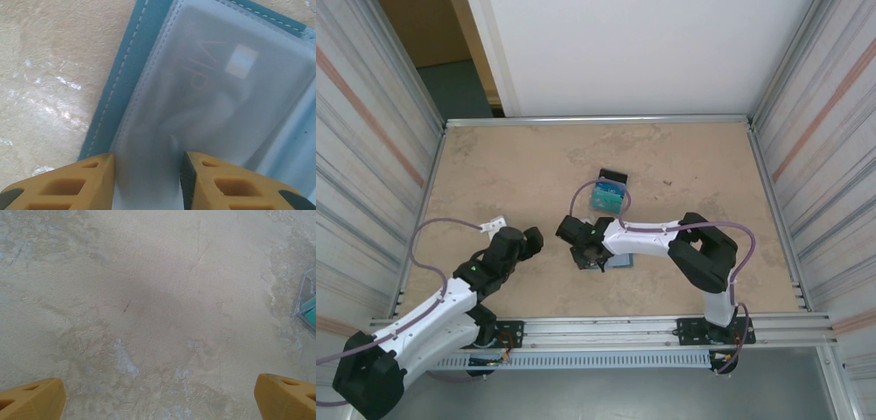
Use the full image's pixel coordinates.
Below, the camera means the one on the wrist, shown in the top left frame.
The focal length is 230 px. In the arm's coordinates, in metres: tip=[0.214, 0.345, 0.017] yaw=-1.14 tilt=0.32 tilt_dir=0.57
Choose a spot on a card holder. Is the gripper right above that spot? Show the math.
Card holder: pixel (132, 51)
Going straight down, the gripper lands at: (150, 163)
Offset right in the image ≈ -0.007 m
Offset up in the image ≈ 0.045 m
Image right, in the arm's axes = (cos(yaw), sin(yaw)) = (cos(-1.14), sin(-1.14)) = (0.418, -0.909)
Image up, in the arm's axes = (-sin(yaw), cos(yaw)) = (0.909, 0.418)
Move = offset right · image right + offset up · image up = -0.007 · (0.418, -0.909) + 0.045 · (0.909, 0.418) = (0.038, 0.025) m
Goal = tip + move = (0.214, 0.345) + (0.038, 0.025) = (0.252, 0.370) m
Length of the move = √(0.038² + 0.025²) = 0.045 m
Lined up (within 0.02 m)? 0.045 ≥ 0.02, so no
